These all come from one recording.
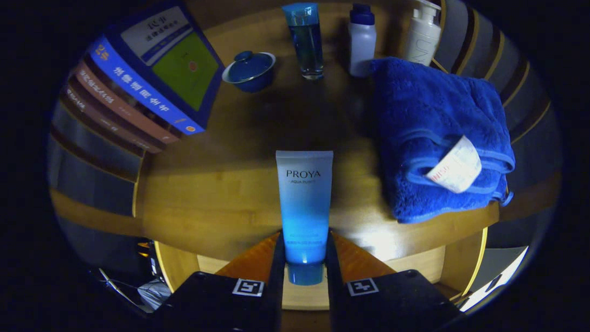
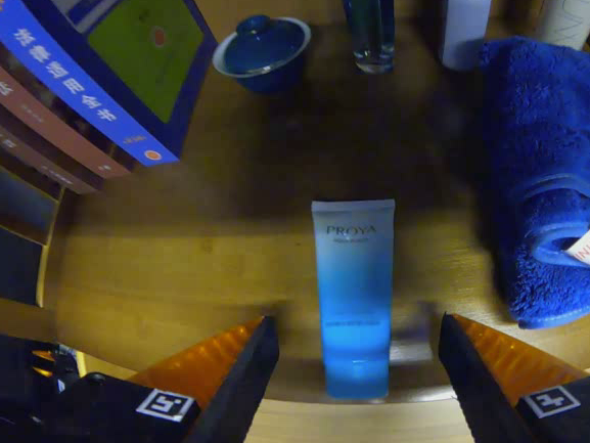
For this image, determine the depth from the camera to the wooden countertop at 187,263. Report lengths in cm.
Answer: 21.1 cm
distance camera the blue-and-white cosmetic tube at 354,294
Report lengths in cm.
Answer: 16.5 cm
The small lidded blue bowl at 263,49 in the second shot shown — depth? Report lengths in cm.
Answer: 21.3 cm
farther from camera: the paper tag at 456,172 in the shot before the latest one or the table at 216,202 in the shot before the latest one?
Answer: the table
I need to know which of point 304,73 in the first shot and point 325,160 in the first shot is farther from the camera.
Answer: point 304,73 in the first shot
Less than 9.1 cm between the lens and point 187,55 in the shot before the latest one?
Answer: no
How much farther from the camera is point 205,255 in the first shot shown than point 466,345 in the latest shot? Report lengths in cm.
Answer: 5.1 cm
